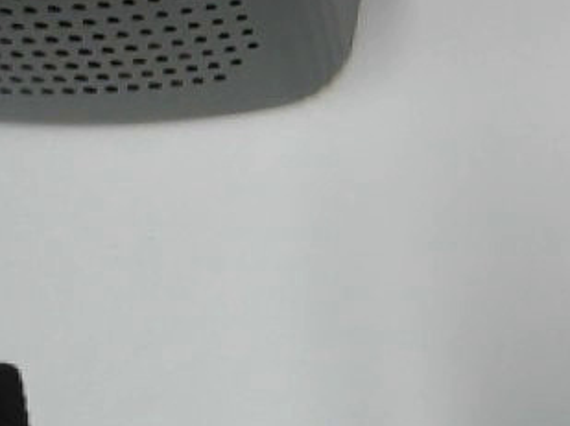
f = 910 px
1. how far apart the point at x=118, y=236 and the point at x=96, y=225
Give it in inches. Digits only.
0.5
2. Calculate the distance from the point at x=299, y=189 to the point at x=205, y=189. Give it in inches. Digits only.
1.8
3. Give an estimate of the distance between the point at x=272, y=181 and the point at x=67, y=331. Give it in inches. Digits only.
4.4
4. the depth at the point at x=118, y=236? Give it in inches. Digits only.
17.3
5. How far from the camera would you say the point at x=80, y=124 is? Give it in inches. Digits only.
18.7
6. Quick one: depth of the point at x=205, y=189? Give it in inches. Digits only.
17.4
7. what depth is the point at x=67, y=331 at
Give it in inches. Digits only.
16.6
